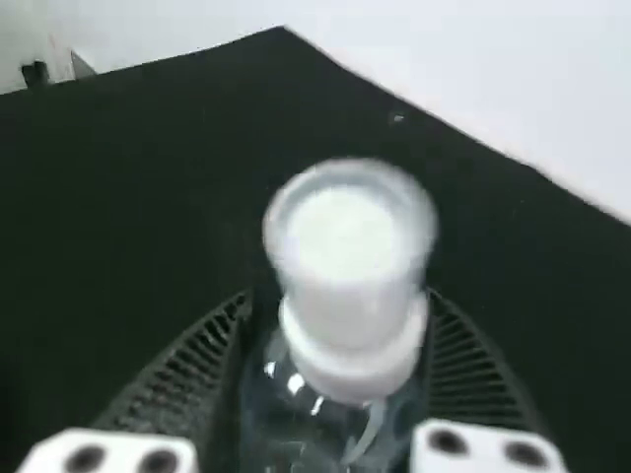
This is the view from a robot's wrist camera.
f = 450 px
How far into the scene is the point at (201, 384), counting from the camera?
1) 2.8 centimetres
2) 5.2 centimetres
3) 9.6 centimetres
3) 9.6 centimetres
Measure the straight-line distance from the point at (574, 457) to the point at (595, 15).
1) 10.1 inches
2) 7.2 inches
1) 10.1 inches
